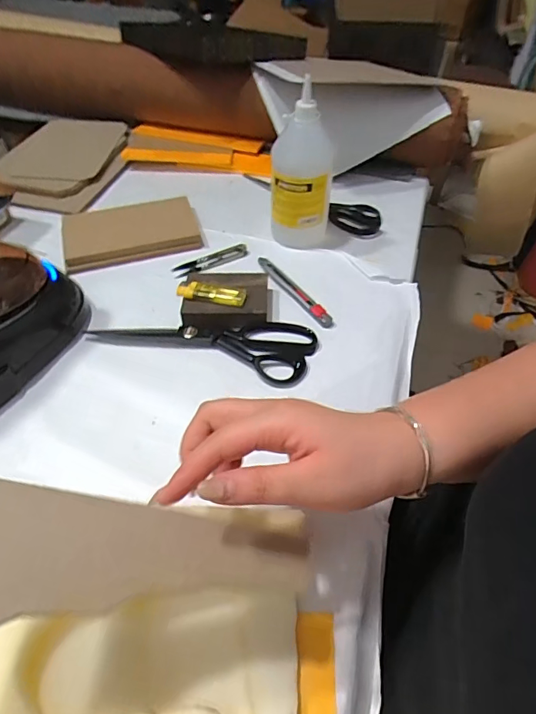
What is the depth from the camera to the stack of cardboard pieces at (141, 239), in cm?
63.9
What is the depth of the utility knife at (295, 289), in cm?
56.7
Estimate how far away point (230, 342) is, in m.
0.51
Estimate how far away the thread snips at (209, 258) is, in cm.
60.8
